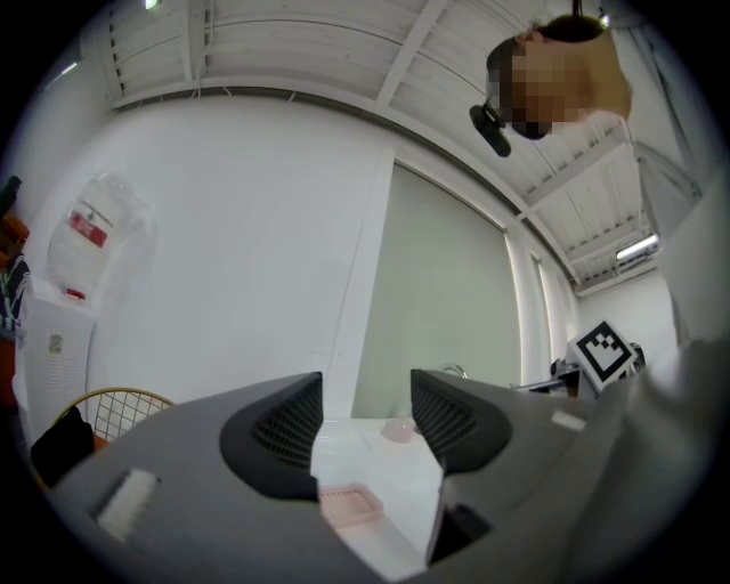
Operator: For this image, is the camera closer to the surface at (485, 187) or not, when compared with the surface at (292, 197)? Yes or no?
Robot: No
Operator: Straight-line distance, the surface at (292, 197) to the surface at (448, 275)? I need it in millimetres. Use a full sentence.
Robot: The estimated distance from the surface at (448, 275) to the surface at (292, 197) is 991 mm.
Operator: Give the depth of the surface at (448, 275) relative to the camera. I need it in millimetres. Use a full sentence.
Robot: The camera sees the surface at (448, 275) at a depth of 1056 mm.
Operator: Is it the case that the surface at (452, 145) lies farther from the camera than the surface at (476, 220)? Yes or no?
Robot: No
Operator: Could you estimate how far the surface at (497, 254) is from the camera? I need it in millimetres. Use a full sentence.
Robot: The camera's distance to the surface at (497, 254) comes out to 1448 mm.
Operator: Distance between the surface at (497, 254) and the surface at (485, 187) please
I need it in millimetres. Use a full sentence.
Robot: The segment joining the surface at (497, 254) and the surface at (485, 187) has a length of 756 mm.
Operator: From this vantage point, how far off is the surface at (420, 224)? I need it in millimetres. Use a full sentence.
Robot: The range from the camera to the surface at (420, 224) is 1118 mm.
